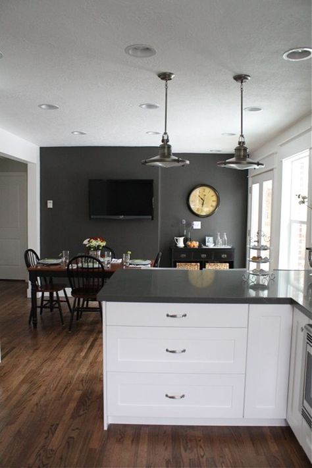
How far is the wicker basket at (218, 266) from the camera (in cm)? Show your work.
Edge pixels: (205, 265), (229, 266)
Physical size ≈ 40.3 cm
Size in the image = √((229 - 205)² + (266 - 265)²) = 24 px
Focal length ≈ 360 px
Distance from the camera = focal length · physical size / size in the image = 360 · 40.3 / 24 = 604.5 cm
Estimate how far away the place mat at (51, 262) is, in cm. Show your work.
Edge pixels: (38, 261), (61, 262)
Physical size ≈ 30.0 cm
Size in the image = √((61 - 38)² + (262 - 261)²) = 23 px
Distance from the camera = focal length · physical size / size in the image = 360 · 30.0 / 23 = 469.6 cm
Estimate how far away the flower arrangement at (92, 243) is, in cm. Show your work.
Edge pixels: (82, 244), (106, 242)
Physical size ≈ 29.8 cm
Size in the image = √((106 - 82)² + (244 - 242)²) = 24 px
Distance from the camera = focal length · physical size / size in the image = 360 · 29.8 / 24 = 447.0 cm
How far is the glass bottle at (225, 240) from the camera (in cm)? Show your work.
Edge pixels: (224, 232), (225, 247)
Physical size ≈ 26.1 cm
Size in the image = √((225 - 224)² + (247 - 232)²) = 15 px
Distance from the camera = focal length · physical size / size in the image = 360 · 26.1 / 15 = 626.4 cm
